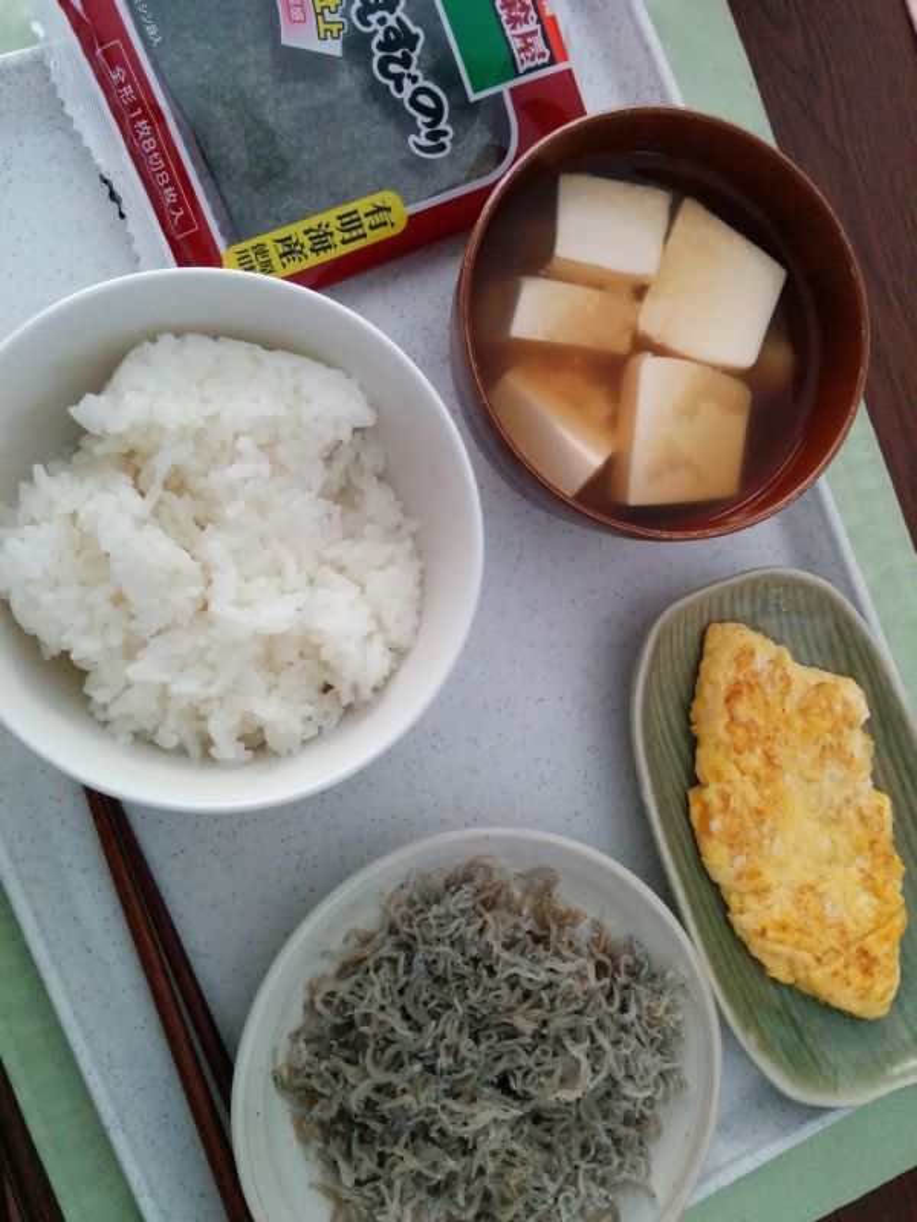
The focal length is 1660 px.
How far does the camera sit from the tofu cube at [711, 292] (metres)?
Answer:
0.457 metres
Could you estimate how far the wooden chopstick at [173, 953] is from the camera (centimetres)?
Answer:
43.6 centimetres
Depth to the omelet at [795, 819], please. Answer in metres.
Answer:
0.474 metres
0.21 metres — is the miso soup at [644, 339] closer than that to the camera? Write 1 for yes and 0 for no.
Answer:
0
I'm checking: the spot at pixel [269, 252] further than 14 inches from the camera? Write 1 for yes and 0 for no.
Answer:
1
